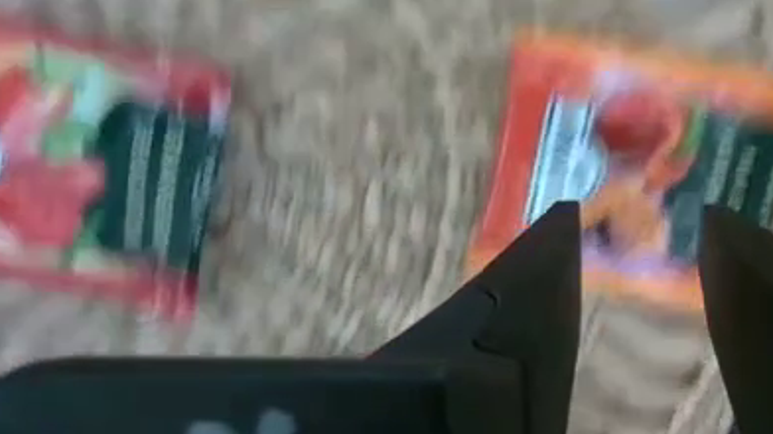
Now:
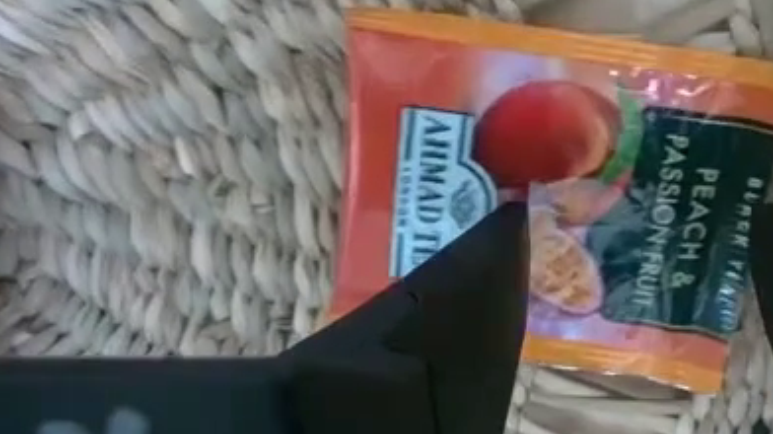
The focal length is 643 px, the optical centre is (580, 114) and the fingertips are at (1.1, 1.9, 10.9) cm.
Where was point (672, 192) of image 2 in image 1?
[723, 167]
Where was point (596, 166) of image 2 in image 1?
[673, 148]
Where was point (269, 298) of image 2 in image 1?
[417, 244]
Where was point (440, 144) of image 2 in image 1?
[569, 130]
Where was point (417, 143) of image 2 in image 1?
[552, 127]
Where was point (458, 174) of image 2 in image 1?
[578, 151]
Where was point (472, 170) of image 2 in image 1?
[589, 147]
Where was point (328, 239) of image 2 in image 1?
[471, 196]
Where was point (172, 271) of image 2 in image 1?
[346, 220]
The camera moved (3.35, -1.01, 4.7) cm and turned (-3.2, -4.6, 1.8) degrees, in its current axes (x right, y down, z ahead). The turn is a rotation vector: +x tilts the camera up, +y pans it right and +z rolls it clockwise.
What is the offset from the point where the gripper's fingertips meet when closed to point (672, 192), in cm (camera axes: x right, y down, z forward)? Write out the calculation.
In image 1: (723, 167)
Lens distortion: small
Without the rotation = (723, 167) rotated by (3.2, 4.6, -1.8) degrees = (779, 126)
Disparity in x = 779 - 672 = 107 px
Pixels from centre = 779 - 580 = 199 px
Depth = (focal length · move right - pixels from centre · move ahead) / disparity = (643 · 3.35 - 199 · 4.7) / 107 = (2154.05 - 935.3) / 107 = 1218.75 / 107 = 11.4 cm
Right of the camera = (x - centre x) · depth / focal length = (672 - 580) · 11.4 / 643 = 1.6 cm
Down from the camera = (y - centre y) · depth / focal length = (192 - 114) · 11.4 / 643 = 1.4 cm
From the fingertips = (right, down, depth) - fingertips = (1.6, 1.4, 11.4) - (1.1, 1.9, 10.9) = (0.5, -0.5, 0.5) cm
Is that point where the fingertips would close? maybe
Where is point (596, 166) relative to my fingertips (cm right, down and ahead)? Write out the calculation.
In image 1: (673, 148)
Lens distortion: small
Without the rotation = (673, 148) rotated by (3.2, 4.6, -1.8) degrees = (727, 108)
Disparity in x = 727 - 596 = 131 px
Pixels from centre = 727 - 580 = 147 px
Depth = (focal length · move right - pixels from centre · move ahead) / disparity = (643 · 3.35 - 147 · 4.7) / 131 = (2154.05 - 690.9) / 131 = 1463.15 / 131 = 11.2 cm
Right of the camera = (x - centre x) · depth / focal length = (596 - 580) · 11.2 / 643 = 0.3 cm
Down from the camera = (y - centre y) · depth / focal length = (166 - 114) · 11.2 / 643 = 0.9 cm
From the fingertips = (right, down, depth) - fingertips = (0.3, 0.9, 11.2) - (1.1, 1.9, 10.9) = (-0.8, -1.0, 0.3) cm
Is that point where the fingertips would close? maybe
